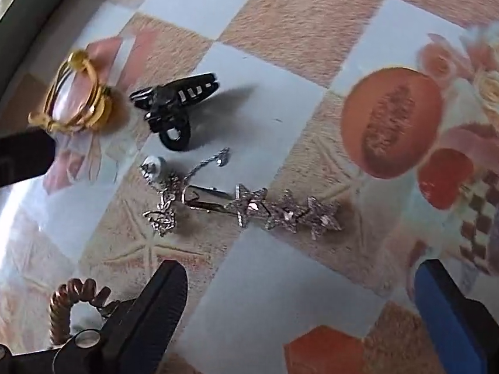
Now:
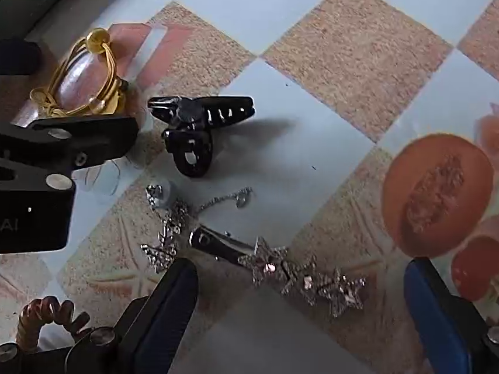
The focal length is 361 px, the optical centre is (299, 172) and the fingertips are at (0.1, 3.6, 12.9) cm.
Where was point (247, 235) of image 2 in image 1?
[230, 186]
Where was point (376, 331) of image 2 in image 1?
[359, 248]
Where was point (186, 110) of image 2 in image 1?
[161, 96]
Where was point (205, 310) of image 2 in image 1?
[207, 262]
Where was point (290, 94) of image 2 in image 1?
[248, 65]
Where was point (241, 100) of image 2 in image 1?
[206, 77]
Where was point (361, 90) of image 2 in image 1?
[308, 47]
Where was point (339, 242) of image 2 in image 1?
[311, 177]
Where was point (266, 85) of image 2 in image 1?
[226, 61]
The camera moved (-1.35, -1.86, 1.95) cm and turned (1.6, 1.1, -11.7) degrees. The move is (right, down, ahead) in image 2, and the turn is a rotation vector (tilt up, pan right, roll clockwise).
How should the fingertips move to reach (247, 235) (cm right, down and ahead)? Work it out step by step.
Same point in image 1: (230, 186)
Lens distortion: small
Corrected for the turn = (230, 186) rotated by (-1.6, -1.1, 11.7) degrees = (220, 181)
Disparity in y = 181 - 235 = -54 px
Pixels from centre = 181 - 172 = 9 px
Depth = (focal length × move down - pixels from centre × move ahead) / disparity = (361 × (-1.86) - 9 × 1.95) / (-54) = (-671.46 - 17.55) / (-54) = -689.01 / (-54) = 12.8 cm
Right of the camera = (x - centre x) × depth / focal length = (247 - 299) × 12.8 / 361 = -1.8 cm
Down from the camera = (y - centre y) × depth / focal length = (235 - 172) × 12.8 / 361 = 2.2 cm
Offset = (right, down, depth) - fingertips = (-1.8, 2.2, 12.8) - (0.1, 3.6, 12.9) = (-1.9, -1.4, -0.1) cm
Between the fingers? maybe
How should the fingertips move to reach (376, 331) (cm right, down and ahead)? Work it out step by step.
Same point in image 1: (359, 248)
Lens distortion: too large to triangulate
Estimated depth ≈ 11.7 cm
Right of the camera ≈ 2.7 cm
Down from the camera ≈ 5.6 cm
Offset = (right, down, depth) - fingertips = (2.7, 5.6, 11.7) - (0.1, 3.6, 12.9) = (2.6, 2.0, -1.2) cm
Between the fingers? maybe
